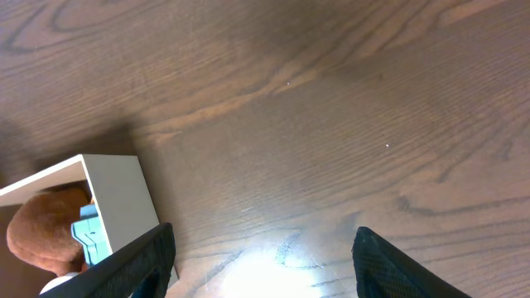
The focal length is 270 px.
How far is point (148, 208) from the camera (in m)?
0.366
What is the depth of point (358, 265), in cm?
9.1
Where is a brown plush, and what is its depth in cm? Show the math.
Position in the image: (43, 244)
Edge pixels: (43, 268), (48, 193)
Span in pixels = √((48 - 43)² + (268 - 193)²) = 75 px
Actual span ≈ 9.0 cm
Depth = focal length × actual span / span in pixels = 270 × 9.0 / 75 = 32.4 cm
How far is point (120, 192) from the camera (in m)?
0.323
